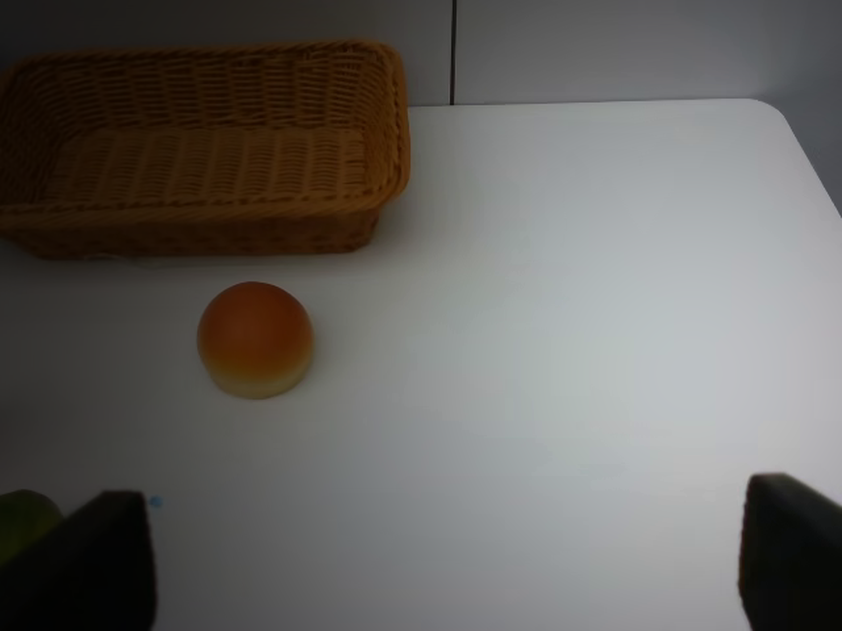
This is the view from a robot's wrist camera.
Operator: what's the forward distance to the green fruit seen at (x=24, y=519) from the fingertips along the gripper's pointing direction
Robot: 20.1 centimetres along the approach axis.
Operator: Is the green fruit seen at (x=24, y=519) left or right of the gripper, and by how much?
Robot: That's 18.2 centimetres left.
